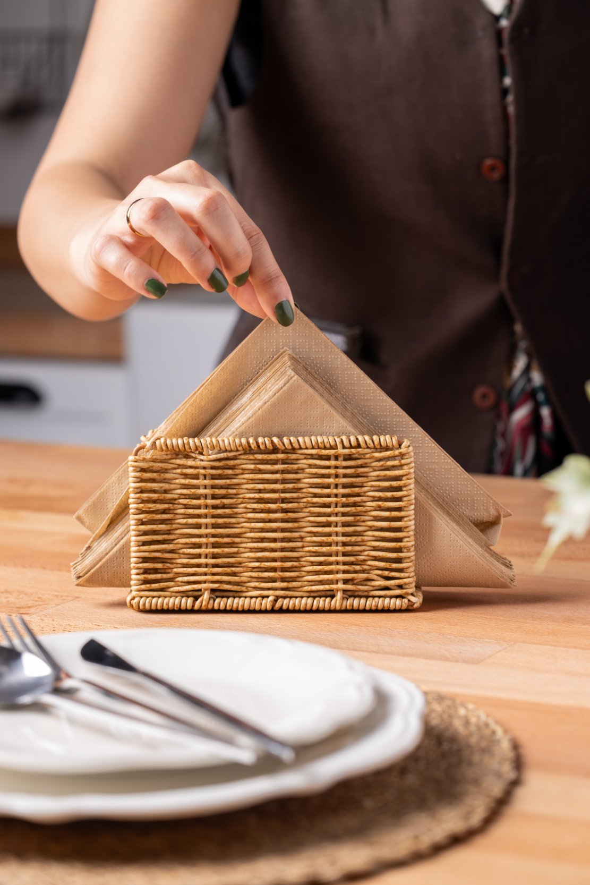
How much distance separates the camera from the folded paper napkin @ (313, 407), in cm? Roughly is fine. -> 84
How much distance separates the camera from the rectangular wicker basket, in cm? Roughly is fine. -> 83
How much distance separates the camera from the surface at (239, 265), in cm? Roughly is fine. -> 87
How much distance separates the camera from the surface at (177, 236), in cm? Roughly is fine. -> 85
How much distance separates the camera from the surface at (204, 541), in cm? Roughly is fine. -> 83
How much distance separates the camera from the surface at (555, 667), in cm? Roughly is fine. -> 76
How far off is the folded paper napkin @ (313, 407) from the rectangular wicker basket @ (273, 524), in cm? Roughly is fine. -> 7
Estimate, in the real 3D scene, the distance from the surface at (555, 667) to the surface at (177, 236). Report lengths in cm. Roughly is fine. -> 31
